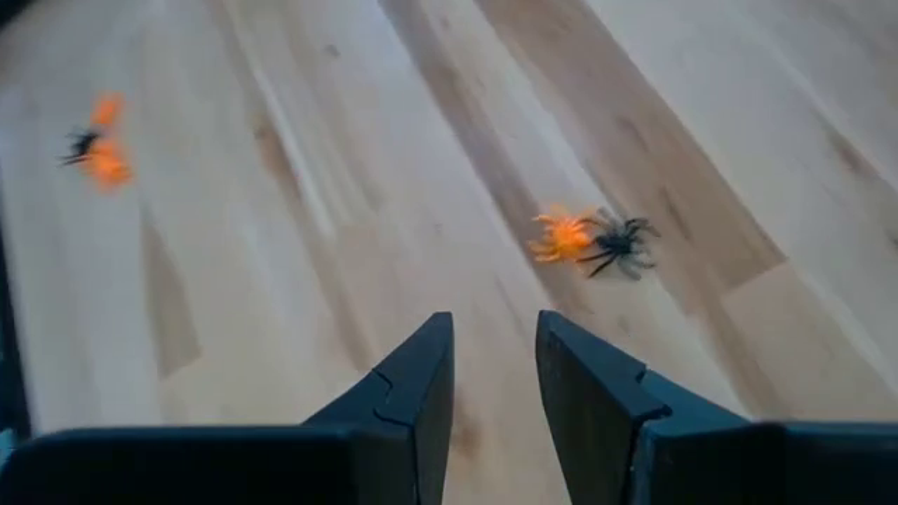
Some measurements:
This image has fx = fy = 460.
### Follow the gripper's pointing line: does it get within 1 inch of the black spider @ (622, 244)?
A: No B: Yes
A

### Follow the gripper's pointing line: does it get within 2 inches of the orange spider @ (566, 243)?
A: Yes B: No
A

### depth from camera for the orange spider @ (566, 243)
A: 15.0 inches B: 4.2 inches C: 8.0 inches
C

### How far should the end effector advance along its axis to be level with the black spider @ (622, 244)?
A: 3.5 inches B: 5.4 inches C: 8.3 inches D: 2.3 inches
A

